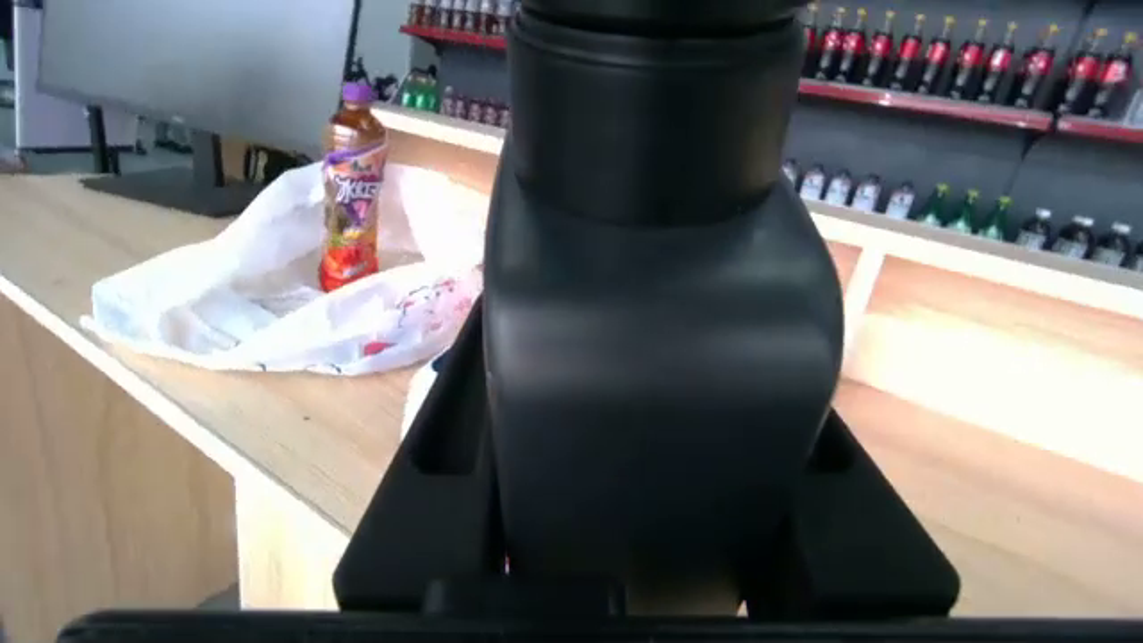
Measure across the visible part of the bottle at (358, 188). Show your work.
Physical size ≈ 4.9 cm
Edges: (326, 187), (379, 190)
Size in the image = sqrt((379 - 326)^2 + (190 - 187)^2) = 53 px
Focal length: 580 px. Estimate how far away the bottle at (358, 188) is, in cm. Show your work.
Depth = focal length * physical size / size in the image = 580 * 4.9 / 53 = 53.6 cm
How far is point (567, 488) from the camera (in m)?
0.07
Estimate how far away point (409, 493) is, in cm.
7.5
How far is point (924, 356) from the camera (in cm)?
53.8
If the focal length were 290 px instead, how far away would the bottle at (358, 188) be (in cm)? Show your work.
Depth = focal length * physical size / size in the image = 290 * 4.9 / 53 = 26.8 cm
